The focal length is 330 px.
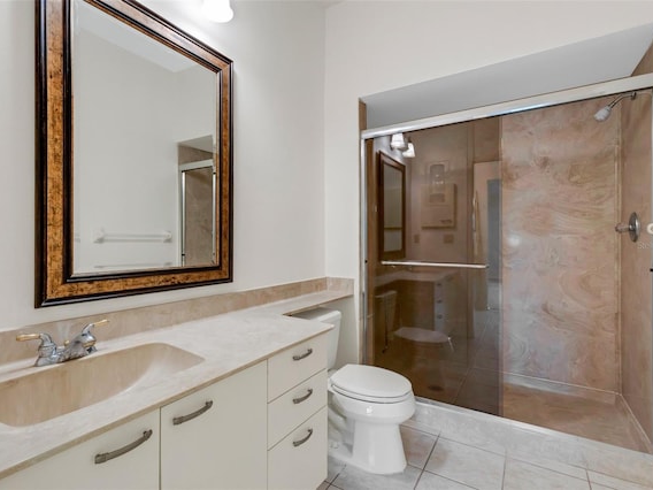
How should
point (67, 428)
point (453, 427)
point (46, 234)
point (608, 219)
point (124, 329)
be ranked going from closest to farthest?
point (67, 428)
point (46, 234)
point (124, 329)
point (453, 427)
point (608, 219)

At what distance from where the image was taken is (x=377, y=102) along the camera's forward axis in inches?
99.1

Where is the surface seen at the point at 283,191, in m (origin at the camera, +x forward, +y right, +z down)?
(2.13, -0.28, -0.35)

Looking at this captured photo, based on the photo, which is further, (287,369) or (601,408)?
(601,408)

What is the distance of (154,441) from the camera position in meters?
0.79

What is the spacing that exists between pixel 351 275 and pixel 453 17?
177 cm

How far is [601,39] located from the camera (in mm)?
1768

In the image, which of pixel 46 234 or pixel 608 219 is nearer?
pixel 46 234

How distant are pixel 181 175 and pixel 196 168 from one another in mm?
91

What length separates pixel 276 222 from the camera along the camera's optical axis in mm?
2078

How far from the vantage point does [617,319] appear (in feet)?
8.16

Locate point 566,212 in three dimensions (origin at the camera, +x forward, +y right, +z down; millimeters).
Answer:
(2668, 1853, -254)

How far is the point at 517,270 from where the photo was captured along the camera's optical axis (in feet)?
9.32

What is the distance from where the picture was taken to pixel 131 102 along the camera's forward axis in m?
1.31

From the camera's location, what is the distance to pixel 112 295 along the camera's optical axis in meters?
1.24

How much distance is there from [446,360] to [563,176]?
1697 mm

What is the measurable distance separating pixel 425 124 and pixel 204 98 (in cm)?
141

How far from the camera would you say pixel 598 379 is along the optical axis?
2.56m

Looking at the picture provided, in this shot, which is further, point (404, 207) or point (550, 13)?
point (404, 207)

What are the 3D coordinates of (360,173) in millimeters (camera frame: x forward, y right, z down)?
(2439, 242, -526)

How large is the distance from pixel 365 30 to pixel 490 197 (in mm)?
1469

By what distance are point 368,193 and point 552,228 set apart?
1.52 m

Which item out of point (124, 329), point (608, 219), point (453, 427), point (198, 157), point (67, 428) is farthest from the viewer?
point (608, 219)
